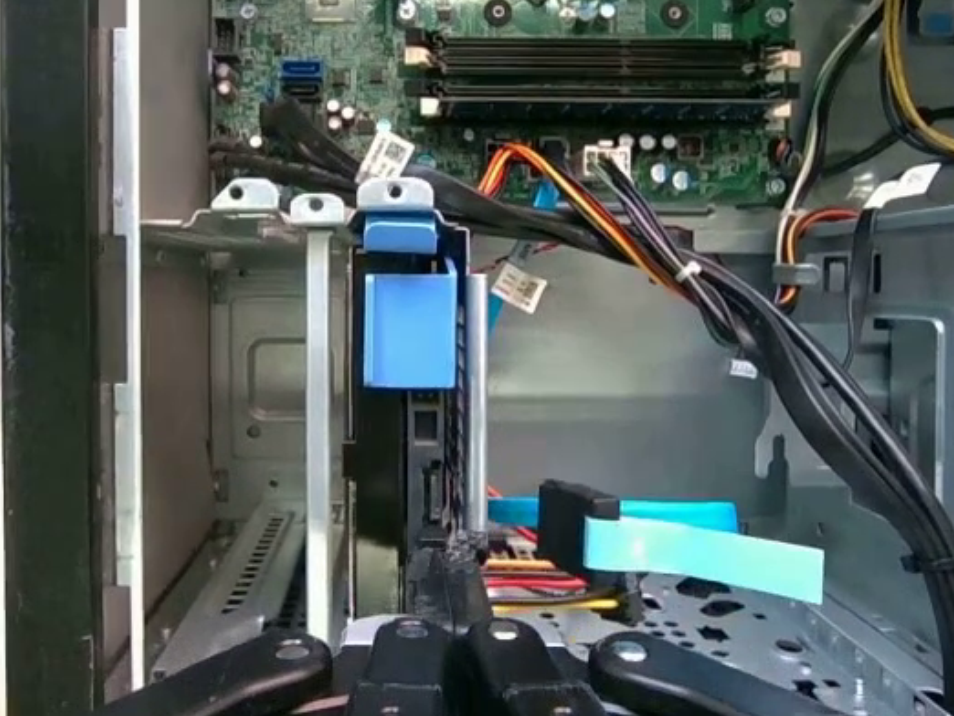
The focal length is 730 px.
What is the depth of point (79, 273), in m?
0.15
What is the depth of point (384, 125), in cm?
29.6
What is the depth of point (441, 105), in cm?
28.2
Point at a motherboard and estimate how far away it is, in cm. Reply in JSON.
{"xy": [459, 0], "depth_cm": 30.4}
